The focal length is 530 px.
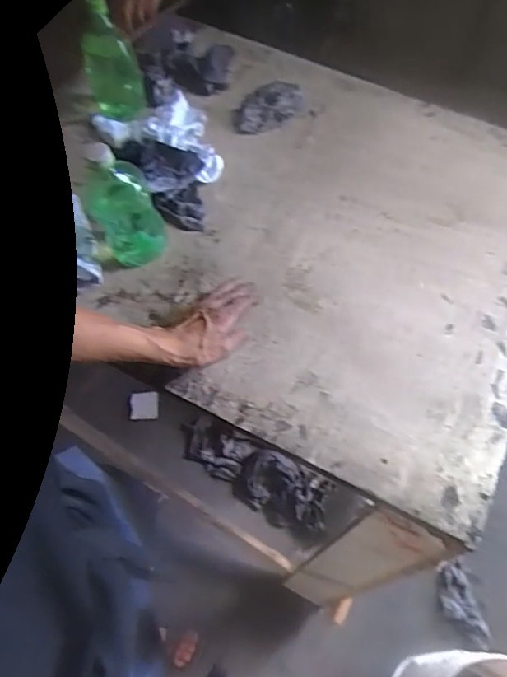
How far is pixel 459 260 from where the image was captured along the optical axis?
871 millimetres

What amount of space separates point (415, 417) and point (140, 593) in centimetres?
40.9

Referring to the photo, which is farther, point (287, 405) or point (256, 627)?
point (256, 627)

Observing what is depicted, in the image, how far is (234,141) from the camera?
1.008 m

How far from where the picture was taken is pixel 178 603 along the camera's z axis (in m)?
1.362

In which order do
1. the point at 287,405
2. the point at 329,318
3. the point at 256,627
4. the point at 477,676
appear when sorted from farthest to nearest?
the point at 256,627 > the point at 477,676 > the point at 329,318 > the point at 287,405

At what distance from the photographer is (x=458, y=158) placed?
104.4cm

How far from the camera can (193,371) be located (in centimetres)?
72.2

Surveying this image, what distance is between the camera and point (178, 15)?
1.163 meters

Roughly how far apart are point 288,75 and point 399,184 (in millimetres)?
381

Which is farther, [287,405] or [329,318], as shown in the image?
[329,318]

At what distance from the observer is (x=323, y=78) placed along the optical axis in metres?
1.136

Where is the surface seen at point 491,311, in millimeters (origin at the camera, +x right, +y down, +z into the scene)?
(366, -41, 817)

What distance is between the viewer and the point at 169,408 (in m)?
1.546

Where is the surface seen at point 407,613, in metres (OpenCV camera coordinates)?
(0.388, 0.692, 1.338)

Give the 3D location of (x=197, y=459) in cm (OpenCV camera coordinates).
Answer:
(-15.9, 33.9, 149.6)

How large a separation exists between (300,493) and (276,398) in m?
0.793

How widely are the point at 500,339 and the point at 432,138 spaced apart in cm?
48.4

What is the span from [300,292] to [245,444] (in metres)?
0.767

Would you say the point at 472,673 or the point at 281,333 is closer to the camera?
the point at 281,333

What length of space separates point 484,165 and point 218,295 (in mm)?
642

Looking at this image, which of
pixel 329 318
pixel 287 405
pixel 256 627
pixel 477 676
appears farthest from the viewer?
pixel 256 627

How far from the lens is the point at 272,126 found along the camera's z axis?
1031 mm
